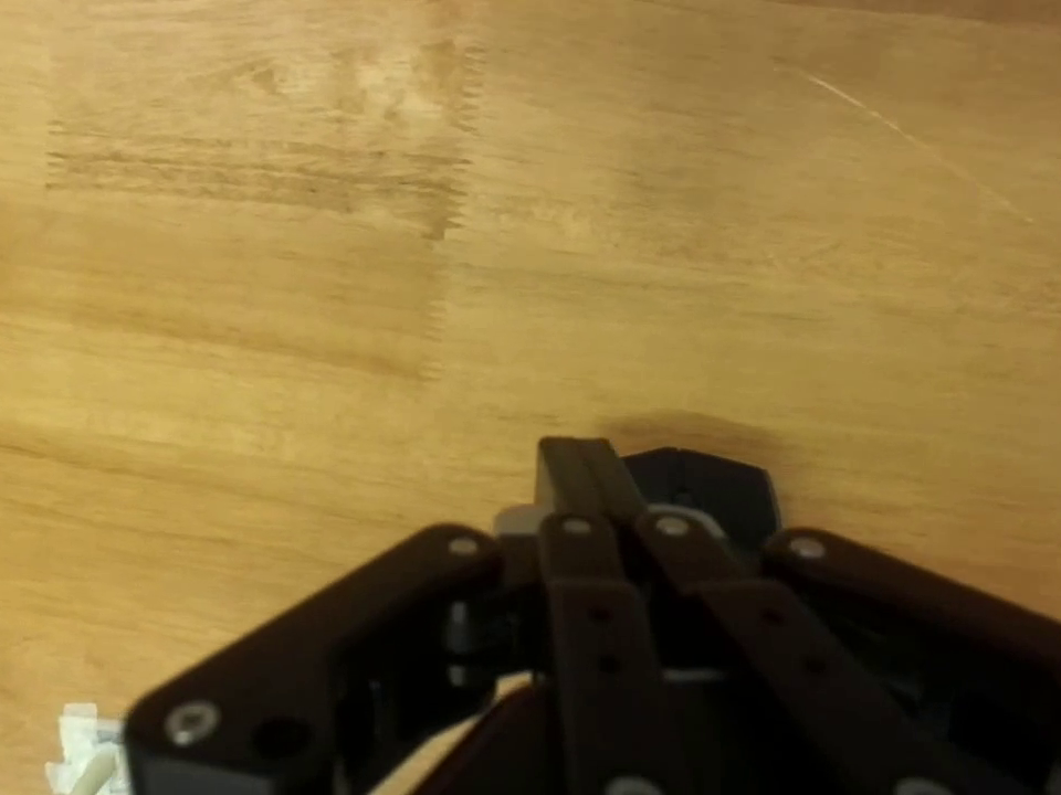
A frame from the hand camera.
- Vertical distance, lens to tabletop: 10.2 inches.
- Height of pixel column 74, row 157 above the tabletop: 0.0 inches.
